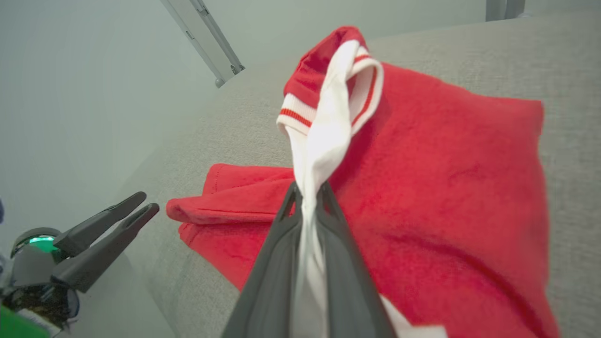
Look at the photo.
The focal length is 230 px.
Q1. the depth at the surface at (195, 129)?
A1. ~42.0 centimeters

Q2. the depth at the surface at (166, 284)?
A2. ~23.2 centimeters

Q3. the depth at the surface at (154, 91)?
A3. ~88.2 centimeters

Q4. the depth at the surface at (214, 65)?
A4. ~105.4 centimeters

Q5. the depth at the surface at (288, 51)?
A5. ~89.6 centimeters

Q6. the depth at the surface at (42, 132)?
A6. ~60.9 centimeters

